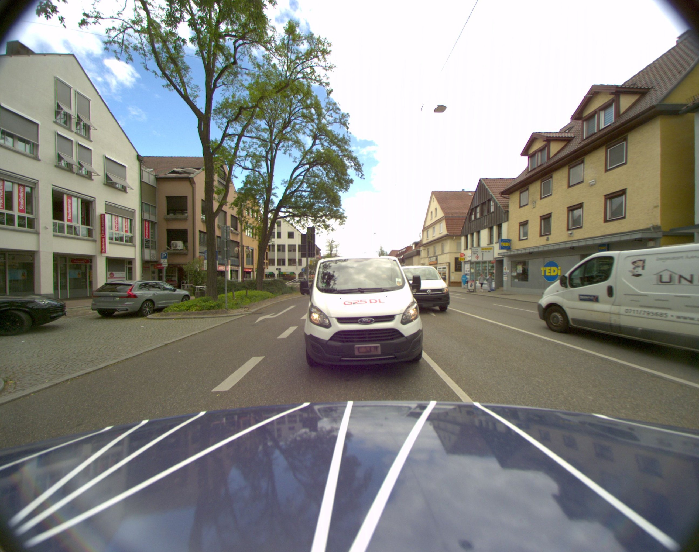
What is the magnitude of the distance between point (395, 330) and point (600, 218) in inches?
673

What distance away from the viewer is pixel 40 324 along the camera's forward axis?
7.84 meters

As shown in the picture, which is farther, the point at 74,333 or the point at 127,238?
the point at 127,238

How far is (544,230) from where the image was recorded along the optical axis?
58.0 feet

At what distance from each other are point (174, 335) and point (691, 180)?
858 inches

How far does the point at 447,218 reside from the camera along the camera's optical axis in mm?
34649

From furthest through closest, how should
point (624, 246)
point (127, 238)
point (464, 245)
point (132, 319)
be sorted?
point (464, 245), point (127, 238), point (624, 246), point (132, 319)

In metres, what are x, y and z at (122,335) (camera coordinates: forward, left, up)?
(7.87, 7.32, -1.83)

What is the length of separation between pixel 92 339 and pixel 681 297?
13544mm

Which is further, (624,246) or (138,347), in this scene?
(624,246)

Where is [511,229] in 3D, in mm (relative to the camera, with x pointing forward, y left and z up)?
(21129, -13846, 4236)

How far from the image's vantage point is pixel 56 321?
821 cm

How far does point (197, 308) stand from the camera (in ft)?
36.0

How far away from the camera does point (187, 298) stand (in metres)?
14.4

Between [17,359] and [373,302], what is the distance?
27.8 ft

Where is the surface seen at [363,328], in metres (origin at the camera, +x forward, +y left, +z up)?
(3.44, -0.18, -0.70)

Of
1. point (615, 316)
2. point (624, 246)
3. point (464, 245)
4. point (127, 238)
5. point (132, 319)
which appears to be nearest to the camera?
point (615, 316)

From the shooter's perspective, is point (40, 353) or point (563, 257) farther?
point (563, 257)

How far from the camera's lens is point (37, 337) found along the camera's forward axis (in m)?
7.89

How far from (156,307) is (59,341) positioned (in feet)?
15.3

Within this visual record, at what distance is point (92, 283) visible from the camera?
1991 cm

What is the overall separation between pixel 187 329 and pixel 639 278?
1168cm

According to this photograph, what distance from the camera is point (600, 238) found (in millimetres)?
13565
